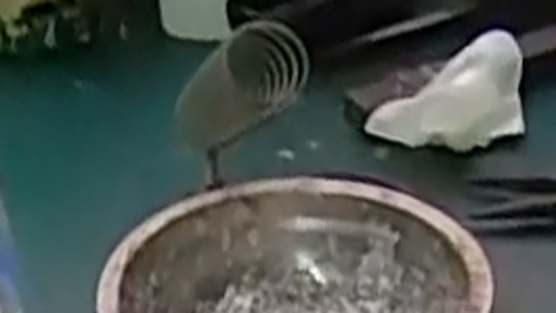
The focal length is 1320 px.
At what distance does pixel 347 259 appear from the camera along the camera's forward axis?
1.555ft

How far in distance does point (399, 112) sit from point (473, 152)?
0.112ft

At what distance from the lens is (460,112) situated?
1.712ft

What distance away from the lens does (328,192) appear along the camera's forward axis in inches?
18.79

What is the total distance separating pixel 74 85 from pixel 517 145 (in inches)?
8.78

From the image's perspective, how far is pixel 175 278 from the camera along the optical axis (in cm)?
46.3

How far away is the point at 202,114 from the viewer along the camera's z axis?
1.569 ft

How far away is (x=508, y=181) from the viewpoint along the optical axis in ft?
1.682

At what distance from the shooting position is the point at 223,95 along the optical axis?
17.99 inches

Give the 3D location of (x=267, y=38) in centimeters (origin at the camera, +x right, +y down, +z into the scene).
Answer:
(-0.4, -4.0, 45.1)

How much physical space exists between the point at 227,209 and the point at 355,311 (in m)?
0.059

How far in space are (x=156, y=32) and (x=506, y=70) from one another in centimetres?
20.0

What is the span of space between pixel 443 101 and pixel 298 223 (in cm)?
8.3

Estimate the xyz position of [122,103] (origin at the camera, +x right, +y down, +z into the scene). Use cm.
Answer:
(-7.5, -2.5, 63.3)

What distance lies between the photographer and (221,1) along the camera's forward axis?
0.640 meters

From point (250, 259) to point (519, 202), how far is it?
0.346 ft

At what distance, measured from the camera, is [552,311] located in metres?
0.453

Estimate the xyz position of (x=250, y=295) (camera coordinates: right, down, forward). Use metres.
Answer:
(-0.010, 0.049, 0.464)
